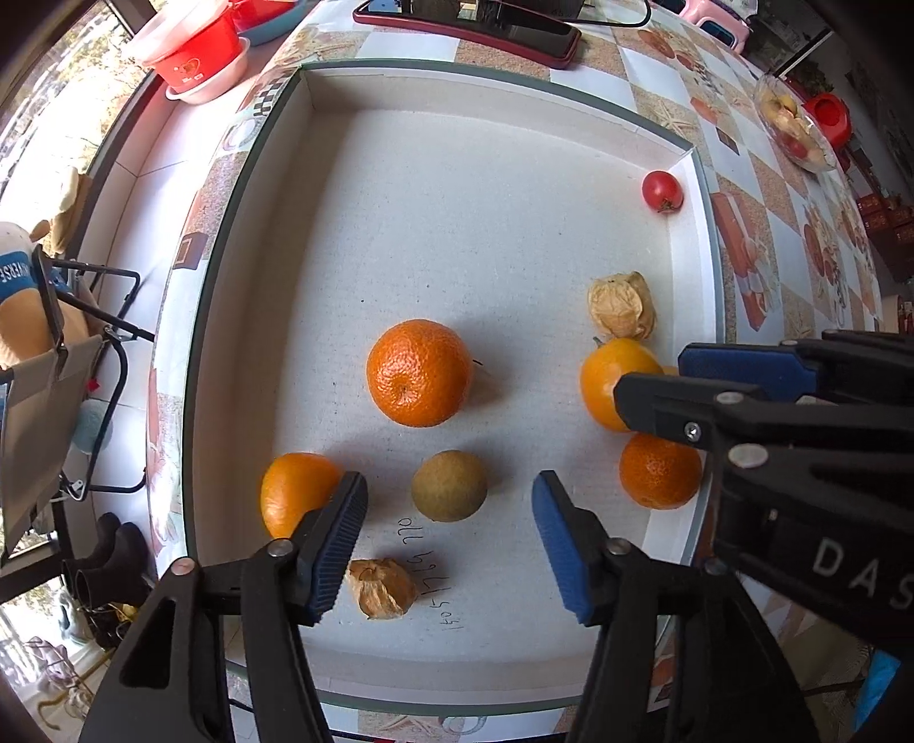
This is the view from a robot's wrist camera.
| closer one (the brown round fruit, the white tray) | the brown round fruit |
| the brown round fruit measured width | 3 centimetres |
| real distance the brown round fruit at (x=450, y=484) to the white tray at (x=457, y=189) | 13 centimetres |
